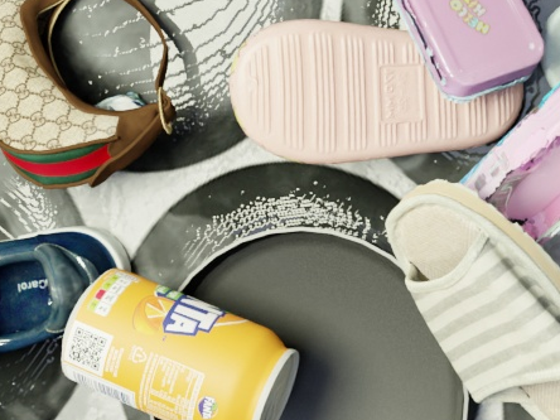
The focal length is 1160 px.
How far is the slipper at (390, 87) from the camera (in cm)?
77.9
